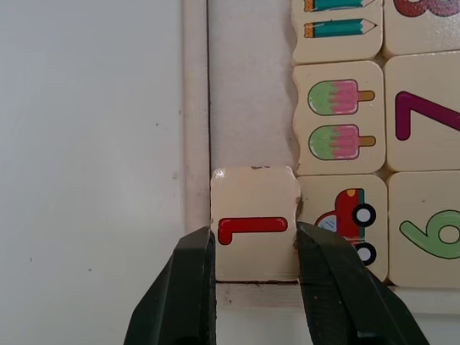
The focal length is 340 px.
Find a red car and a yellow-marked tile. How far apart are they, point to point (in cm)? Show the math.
Red car: pixel (352, 215), depth ≈ 10.3 cm
Yellow-marked tile: pixel (435, 132), depth ≈ 9.9 cm
Offset across the image ≈ 3.5 cm
Depth offset = 10.3 − 9.9 = 0.4 cm
Straight-line distance = √(offset across the image² + depth offset²) = √(3.5² + 0.4²) = 3.5 cm
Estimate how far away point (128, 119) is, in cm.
11.9
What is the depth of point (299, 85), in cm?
10.6
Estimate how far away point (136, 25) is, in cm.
11.8
